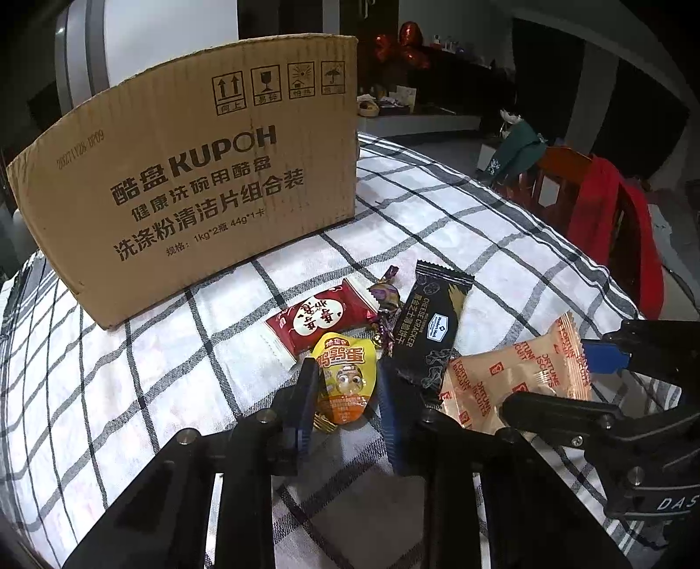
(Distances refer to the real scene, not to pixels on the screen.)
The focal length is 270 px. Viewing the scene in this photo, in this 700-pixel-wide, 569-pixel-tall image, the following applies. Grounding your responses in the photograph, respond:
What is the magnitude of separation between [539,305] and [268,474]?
0.207 m

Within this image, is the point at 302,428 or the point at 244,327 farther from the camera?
the point at 244,327

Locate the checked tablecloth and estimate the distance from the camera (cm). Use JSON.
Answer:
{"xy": [482, 228], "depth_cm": 22.8}

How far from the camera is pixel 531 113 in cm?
244.0

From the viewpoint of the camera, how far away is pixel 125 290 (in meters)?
0.139

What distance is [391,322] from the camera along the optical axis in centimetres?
15.0

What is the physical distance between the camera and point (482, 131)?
273.7 cm

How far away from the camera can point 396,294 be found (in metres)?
0.158

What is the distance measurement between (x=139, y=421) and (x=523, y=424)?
200 mm

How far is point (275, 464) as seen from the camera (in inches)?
2.57

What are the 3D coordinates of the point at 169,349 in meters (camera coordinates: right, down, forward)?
(-0.115, 0.033, 0.145)

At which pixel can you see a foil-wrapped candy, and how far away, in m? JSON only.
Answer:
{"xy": [385, 295], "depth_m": 0.155}

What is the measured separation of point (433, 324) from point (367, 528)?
115 millimetres

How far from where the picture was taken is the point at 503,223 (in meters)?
0.235

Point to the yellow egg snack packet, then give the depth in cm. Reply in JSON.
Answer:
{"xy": [345, 375], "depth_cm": 12.2}

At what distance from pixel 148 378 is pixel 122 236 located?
0.089m

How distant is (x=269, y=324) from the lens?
150 mm

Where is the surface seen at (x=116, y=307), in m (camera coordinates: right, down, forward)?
(-0.165, 0.006, 0.140)

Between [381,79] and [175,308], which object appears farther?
[381,79]

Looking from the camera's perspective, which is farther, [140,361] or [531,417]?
[140,361]
